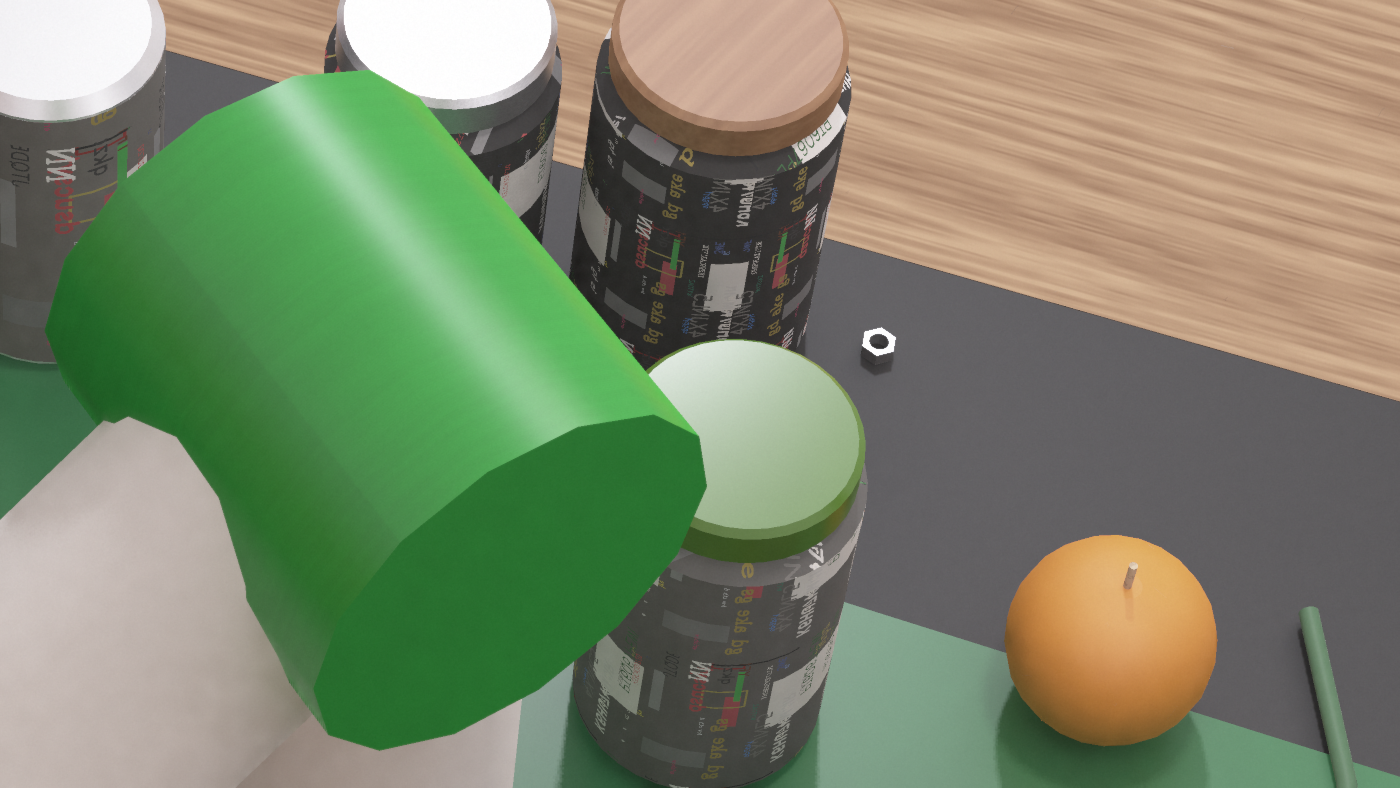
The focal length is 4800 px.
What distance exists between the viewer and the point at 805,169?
1380 mm

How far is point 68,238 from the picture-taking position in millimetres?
1388

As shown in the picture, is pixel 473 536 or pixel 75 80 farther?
pixel 75 80

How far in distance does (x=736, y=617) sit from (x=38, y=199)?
243 mm

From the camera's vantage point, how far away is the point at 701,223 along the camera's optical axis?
54.57 inches

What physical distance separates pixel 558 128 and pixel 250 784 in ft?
5.165

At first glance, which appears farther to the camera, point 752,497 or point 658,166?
point 658,166

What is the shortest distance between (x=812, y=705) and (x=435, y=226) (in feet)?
1.490

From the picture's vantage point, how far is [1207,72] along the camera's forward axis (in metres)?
2.652

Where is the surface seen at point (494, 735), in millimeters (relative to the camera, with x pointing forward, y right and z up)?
(1020, -44, -73)

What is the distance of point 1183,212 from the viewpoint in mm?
2590

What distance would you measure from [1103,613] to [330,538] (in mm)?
490

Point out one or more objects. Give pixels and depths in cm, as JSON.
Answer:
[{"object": "nut", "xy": [878, 339], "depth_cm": 147.7}]

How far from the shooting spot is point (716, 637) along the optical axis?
1303 millimetres

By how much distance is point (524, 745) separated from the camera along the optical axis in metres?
1.377

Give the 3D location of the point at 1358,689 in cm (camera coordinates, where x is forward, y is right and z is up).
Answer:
(142.0, 19.5, -8.7)

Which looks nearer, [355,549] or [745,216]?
[355,549]

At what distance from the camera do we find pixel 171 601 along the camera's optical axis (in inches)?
36.47
